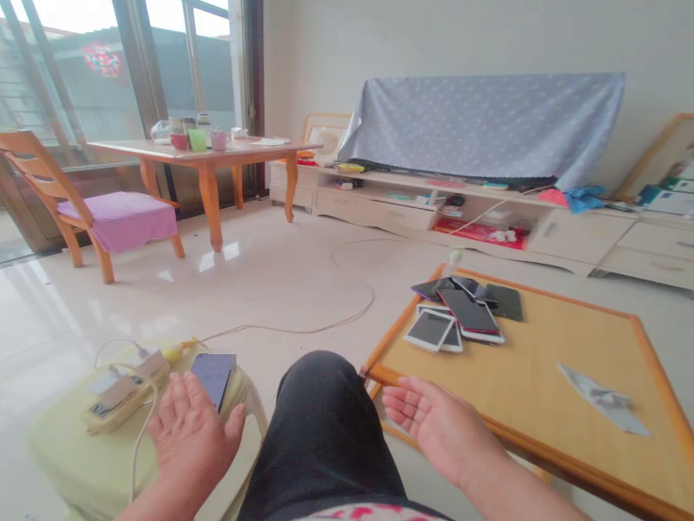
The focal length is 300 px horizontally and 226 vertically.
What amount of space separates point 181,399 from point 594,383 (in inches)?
26.78

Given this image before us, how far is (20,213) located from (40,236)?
0.697 feet

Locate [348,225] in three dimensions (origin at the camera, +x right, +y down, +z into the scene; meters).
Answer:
(-0.004, -0.382, 2.384)

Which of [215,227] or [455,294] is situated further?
[215,227]

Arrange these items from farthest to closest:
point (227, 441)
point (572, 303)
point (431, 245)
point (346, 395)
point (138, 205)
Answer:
1. point (431, 245)
2. point (138, 205)
3. point (572, 303)
4. point (346, 395)
5. point (227, 441)

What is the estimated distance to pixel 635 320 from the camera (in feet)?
2.80

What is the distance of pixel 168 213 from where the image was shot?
4.449ft

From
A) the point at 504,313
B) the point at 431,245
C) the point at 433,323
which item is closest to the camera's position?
the point at 433,323

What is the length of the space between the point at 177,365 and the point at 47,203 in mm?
1533

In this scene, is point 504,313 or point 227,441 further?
point 504,313

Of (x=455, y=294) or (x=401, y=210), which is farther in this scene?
(x=401, y=210)

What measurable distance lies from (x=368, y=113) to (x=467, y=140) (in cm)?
70.0

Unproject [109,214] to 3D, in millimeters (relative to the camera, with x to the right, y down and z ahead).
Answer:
(-1117, -287, 1229)

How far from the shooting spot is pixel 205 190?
4.817 feet

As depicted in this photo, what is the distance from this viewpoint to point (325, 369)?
533 mm

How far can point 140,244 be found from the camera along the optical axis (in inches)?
56.19

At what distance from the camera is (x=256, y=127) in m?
2.43

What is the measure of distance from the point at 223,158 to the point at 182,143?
0.679 ft

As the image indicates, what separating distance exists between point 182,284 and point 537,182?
2.42 metres

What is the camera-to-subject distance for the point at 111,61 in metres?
2.27

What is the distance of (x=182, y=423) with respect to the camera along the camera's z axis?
1.316 feet

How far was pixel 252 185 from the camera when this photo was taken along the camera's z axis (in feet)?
9.28

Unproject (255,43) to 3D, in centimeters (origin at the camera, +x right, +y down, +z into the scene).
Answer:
(-68.9, -217.2, 198.5)
